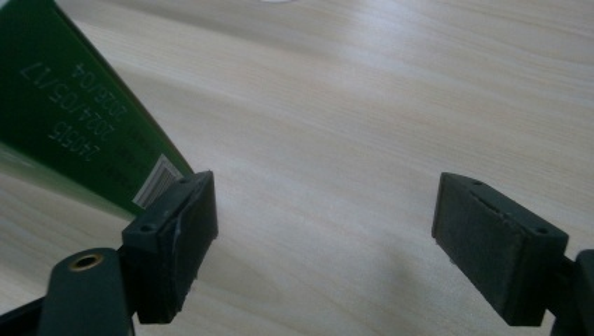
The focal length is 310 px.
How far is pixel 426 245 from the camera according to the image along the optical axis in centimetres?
13.4

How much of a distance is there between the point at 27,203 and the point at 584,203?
25.9 centimetres

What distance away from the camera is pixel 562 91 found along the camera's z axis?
169mm

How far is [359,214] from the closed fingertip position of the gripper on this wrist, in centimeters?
3.6

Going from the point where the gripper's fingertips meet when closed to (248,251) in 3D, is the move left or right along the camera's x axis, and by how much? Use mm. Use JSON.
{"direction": "left", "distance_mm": 30}

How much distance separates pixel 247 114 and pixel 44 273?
118 millimetres

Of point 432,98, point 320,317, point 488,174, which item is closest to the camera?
point 320,317

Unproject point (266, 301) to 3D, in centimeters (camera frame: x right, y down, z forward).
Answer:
(-1.2, 5.4, 12.3)

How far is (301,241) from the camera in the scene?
0.439ft

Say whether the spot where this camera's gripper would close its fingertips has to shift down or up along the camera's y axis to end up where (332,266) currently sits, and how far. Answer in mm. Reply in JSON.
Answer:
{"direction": "down", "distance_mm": 35}

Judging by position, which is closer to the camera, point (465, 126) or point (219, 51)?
point (465, 126)

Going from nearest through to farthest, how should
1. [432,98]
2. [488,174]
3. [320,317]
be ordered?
[320,317]
[488,174]
[432,98]

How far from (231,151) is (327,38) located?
0.09 m

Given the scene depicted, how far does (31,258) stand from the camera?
0.446 ft

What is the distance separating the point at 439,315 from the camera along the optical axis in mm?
121

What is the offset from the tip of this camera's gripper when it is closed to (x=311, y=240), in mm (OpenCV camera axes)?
(-2, 25, 22)

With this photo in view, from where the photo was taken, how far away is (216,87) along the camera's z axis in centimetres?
17.2

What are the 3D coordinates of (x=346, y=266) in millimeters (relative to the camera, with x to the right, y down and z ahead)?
(21, 42, 128)

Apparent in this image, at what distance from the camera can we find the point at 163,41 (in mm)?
190

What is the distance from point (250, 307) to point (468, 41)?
197mm

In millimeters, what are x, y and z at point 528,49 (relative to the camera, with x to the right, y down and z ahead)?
(142, -72, 185)

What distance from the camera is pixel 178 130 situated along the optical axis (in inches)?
6.26

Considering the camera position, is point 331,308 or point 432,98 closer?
point 331,308

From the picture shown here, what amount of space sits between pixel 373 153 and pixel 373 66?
0.198ft

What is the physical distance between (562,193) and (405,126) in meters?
0.08

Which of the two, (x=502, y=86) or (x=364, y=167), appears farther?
(x=502, y=86)

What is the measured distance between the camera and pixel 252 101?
0.548ft
